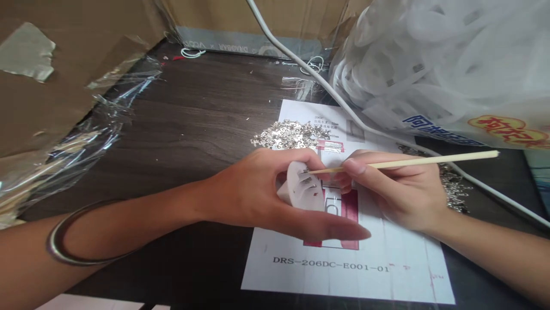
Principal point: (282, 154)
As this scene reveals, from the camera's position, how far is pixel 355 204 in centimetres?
16.1

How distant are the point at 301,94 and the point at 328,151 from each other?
0.132 meters

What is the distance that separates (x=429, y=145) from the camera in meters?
0.202

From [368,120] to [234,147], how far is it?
0.197 meters

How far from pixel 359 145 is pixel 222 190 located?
0.615 feet

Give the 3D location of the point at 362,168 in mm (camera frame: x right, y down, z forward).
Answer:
(62, 14, 105)

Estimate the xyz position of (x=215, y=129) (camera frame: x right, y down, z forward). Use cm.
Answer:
(-9.0, -4.5, 18.3)

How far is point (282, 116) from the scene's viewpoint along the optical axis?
0.199 meters

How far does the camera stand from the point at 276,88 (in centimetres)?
21.8

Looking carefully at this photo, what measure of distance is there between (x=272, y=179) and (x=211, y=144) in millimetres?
122

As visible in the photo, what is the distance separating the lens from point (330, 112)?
0.210 meters

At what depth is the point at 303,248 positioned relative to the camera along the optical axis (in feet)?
0.458

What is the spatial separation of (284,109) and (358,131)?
0.119m

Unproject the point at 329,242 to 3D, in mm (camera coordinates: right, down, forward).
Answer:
(50, 124, 144)

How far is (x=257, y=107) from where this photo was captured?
201 mm

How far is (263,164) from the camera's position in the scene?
10.0 centimetres

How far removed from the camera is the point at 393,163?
0.108 metres
